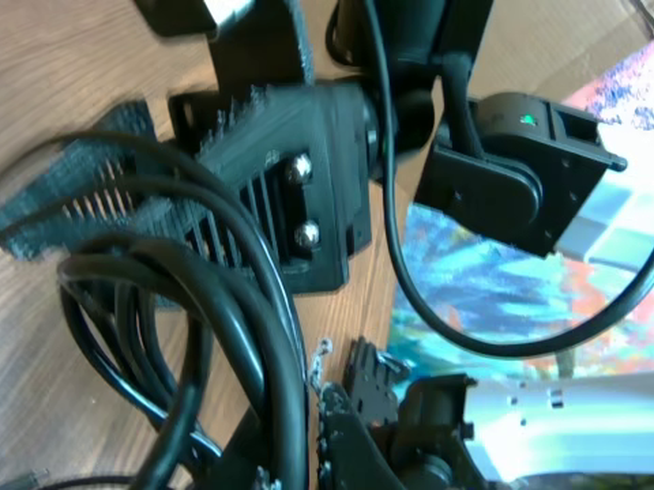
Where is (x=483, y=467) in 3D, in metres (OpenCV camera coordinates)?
(0.115, 0.165, 0.329)

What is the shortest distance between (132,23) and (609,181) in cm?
59.5

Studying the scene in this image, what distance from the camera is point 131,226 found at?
0.112 metres

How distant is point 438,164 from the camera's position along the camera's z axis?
0.210m

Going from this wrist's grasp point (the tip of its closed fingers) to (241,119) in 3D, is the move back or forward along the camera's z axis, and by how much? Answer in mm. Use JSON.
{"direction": "forward", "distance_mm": 31}

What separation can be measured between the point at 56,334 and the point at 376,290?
42.0cm

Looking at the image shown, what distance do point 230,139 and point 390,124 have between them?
4.05 inches

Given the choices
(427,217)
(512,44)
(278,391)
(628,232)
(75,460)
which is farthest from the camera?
(427,217)

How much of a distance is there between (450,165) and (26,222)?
6.92 inches

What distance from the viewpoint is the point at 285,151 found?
0.127 meters

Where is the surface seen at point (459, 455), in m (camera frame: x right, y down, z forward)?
(0.098, 0.156, 0.330)

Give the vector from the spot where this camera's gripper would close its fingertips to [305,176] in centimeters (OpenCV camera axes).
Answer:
(-0.2, -5.5, 3.9)

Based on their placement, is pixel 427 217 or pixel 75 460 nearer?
pixel 75 460

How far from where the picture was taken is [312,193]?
0.137 metres

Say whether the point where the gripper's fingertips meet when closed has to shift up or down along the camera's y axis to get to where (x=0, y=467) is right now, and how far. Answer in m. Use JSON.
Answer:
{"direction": "down", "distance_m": 0.111}

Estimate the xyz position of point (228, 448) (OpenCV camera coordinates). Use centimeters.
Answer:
(-1.4, 3.0, 6.4)

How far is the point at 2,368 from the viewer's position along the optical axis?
303 mm

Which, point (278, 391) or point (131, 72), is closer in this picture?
point (278, 391)

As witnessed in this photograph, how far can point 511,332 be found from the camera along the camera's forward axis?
1.073 m

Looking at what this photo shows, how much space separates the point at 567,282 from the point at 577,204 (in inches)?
32.75

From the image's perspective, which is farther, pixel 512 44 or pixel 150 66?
pixel 512 44

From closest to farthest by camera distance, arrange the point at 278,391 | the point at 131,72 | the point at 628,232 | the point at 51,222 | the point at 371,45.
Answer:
the point at 278,391 < the point at 51,222 < the point at 371,45 < the point at 628,232 < the point at 131,72

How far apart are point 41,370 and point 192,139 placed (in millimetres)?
240

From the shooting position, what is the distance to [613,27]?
24.47 inches

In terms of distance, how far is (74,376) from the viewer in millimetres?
332

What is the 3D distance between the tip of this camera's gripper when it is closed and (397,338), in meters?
1.108

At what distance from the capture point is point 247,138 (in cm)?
12.2
